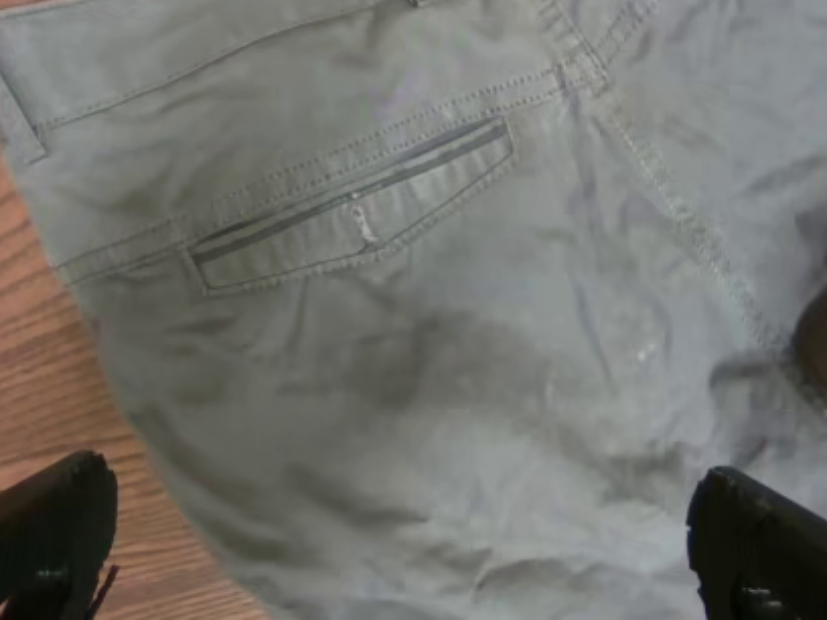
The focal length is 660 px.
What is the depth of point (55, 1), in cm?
25.1
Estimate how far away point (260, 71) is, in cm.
26.3
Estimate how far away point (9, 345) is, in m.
0.267
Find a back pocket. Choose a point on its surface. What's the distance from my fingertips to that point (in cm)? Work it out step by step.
Where the fingertips would meet: at (402, 490), depth ≈ 9.5 cm
Back pocket: at (349, 225), depth ≈ 27.5 cm
Forward = object depth - fingertip depth = 27.5 - 9.5 = 18.0 cm
Right of the fingertips ≈ -2.4 cm
Down from the fingertips ≈ -4.7 cm
Straight-line distance = √(forward² + right² + down²) = √(18.0² + (-2.4)² + (-4.7)²) = 18.8 cm
